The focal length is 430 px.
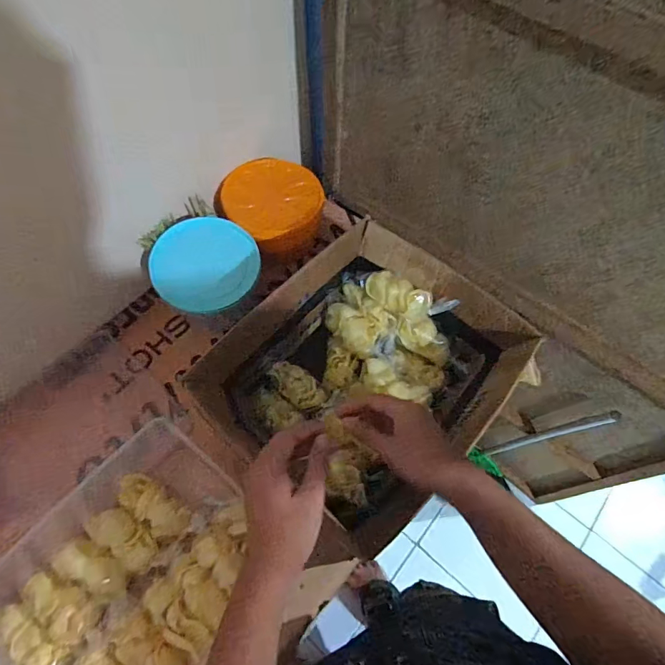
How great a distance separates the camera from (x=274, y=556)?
39.1 centimetres

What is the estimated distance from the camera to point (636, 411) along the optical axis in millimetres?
844

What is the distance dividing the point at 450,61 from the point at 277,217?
395 millimetres

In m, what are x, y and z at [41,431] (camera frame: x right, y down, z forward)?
(-0.510, 0.173, 0.757)

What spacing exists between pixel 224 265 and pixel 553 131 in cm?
55.3

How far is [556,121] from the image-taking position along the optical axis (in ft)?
1.863

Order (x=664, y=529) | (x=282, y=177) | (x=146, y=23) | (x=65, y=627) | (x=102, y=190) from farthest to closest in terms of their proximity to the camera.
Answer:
1. (x=664, y=529)
2. (x=282, y=177)
3. (x=102, y=190)
4. (x=146, y=23)
5. (x=65, y=627)

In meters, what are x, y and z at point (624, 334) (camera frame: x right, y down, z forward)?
(0.489, 0.003, 0.724)

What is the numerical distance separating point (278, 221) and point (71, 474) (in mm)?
582

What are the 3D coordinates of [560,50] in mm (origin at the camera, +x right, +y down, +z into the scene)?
(261, -323, 496)

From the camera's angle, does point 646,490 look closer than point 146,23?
No

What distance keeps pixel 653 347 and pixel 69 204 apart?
0.985 m

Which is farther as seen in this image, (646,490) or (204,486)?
(646,490)

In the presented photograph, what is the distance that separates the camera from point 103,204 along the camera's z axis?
0.760 meters

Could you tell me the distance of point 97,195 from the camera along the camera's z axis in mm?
751

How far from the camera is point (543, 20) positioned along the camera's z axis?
19.15 inches

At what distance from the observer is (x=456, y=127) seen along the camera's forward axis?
67.8 cm

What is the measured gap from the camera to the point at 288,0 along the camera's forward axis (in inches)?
28.75

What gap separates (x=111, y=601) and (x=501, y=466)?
3.855ft

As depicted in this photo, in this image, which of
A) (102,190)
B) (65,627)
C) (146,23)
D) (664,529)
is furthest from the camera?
(664,529)

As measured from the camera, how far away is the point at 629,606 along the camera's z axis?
1.191ft

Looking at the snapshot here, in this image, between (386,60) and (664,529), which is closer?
(386,60)

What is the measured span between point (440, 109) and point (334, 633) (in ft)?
4.526
